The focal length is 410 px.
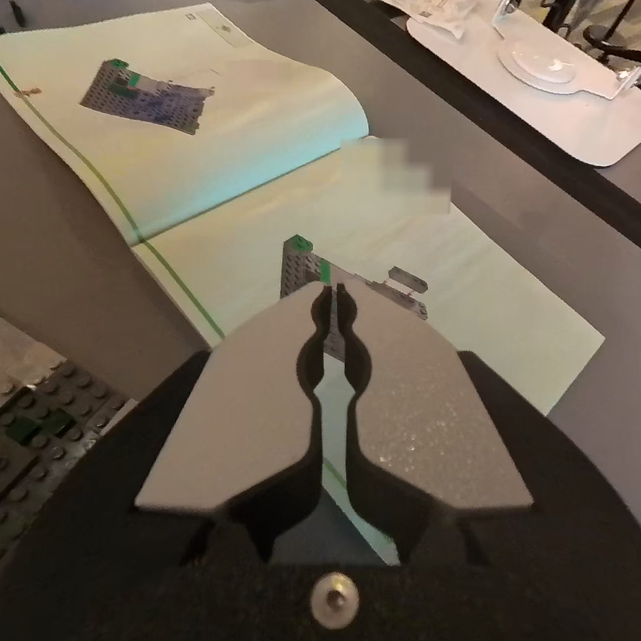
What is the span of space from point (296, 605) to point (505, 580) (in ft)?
0.085

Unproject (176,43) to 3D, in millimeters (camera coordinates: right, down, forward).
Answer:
(-105, -203, 301)

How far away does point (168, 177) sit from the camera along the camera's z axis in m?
0.217

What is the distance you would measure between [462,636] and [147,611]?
3.6 cm

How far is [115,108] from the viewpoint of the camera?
253 mm

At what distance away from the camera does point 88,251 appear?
0.679ft

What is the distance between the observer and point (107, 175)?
0.682ft

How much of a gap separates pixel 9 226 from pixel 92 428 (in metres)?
0.120

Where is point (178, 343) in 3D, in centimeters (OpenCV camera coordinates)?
(-6.5, 1.0, 19.1)

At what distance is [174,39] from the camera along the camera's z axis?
30.4cm

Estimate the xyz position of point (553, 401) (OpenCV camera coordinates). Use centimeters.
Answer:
(11.9, 4.1, 20.6)

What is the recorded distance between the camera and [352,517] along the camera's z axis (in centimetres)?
16.5

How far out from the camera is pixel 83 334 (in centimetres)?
18.6

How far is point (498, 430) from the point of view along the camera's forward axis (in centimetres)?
7.5

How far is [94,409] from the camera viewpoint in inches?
6.34
